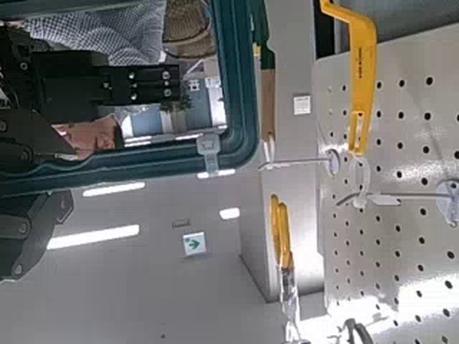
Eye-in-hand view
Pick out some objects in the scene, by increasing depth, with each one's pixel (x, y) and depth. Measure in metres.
- yellow handled tool: [363, 33]; 0.205 m
- yellow handled tool: [280, 230]; 0.403 m
- metal pegboard hook: [332, 162]; 0.413 m
- gray knit fabric: [128, 36]; 1.051 m
- green exit sign: [194, 244]; 3.095 m

